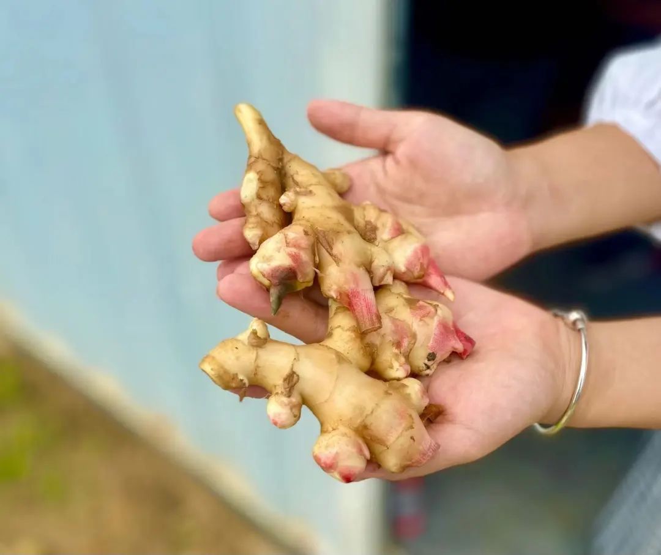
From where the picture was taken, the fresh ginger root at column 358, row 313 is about 44 centimetres away.
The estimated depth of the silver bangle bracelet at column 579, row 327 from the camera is 49 centimetres.
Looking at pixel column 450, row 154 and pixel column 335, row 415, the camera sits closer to pixel column 335, row 415.
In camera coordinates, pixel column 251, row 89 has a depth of 60 centimetres.
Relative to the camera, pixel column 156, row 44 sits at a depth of 60 centimetres.
